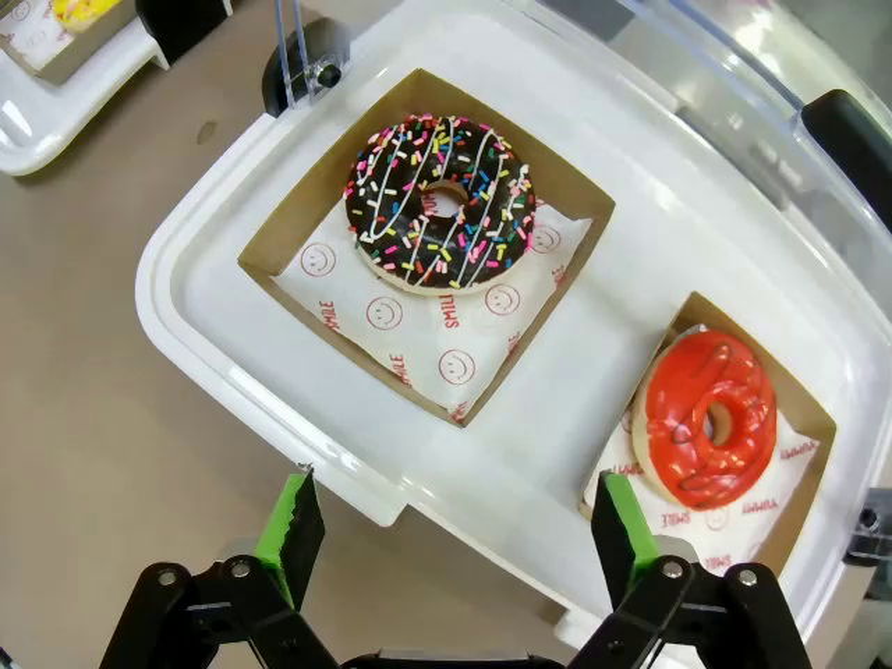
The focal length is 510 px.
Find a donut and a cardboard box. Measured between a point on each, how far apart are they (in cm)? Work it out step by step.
Donut: at (432, 254), depth ≈ 21.8 cm
Cardboard box: at (423, 94), depth ≈ 24.7 cm
Difference across the image ≈ 9.4 cm
Depth difference = 24.7 - 21.8 = 2.9 cm
Total distance = √(difference across the image² + depth difference²) = √(9.4² + 2.9²) = 9.8 cm
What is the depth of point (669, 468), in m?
0.224
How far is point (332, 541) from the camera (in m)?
0.233
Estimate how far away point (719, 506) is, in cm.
22.7
